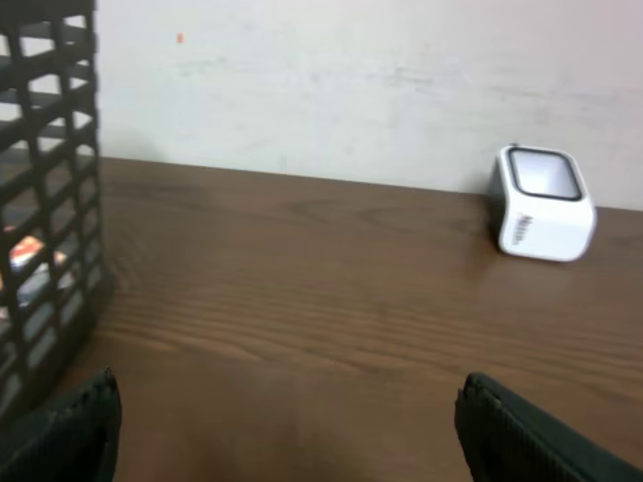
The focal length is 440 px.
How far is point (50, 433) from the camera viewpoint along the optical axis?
0.066 m

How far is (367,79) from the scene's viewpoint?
22.78 inches

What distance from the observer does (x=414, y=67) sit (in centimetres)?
57.4

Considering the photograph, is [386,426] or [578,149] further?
[578,149]

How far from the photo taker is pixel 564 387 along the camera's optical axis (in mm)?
371

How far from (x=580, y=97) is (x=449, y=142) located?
0.581ft

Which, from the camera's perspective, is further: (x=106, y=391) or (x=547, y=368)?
(x=547, y=368)

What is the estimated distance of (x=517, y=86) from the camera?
59.2 cm

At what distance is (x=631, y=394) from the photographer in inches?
14.47

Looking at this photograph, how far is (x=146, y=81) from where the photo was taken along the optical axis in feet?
1.850

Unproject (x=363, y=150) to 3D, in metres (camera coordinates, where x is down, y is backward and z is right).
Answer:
(-0.129, -0.626, 0.059)

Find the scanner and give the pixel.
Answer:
(543,202)

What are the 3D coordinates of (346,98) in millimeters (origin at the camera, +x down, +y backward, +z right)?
(-192, -589, 32)

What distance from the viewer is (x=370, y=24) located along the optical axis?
21.43 inches

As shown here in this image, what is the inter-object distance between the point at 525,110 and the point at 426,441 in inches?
18.90

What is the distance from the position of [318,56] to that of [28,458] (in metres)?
0.570

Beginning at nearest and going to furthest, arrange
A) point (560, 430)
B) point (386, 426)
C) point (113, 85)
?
point (560, 430) → point (386, 426) → point (113, 85)

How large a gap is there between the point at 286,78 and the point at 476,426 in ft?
1.807
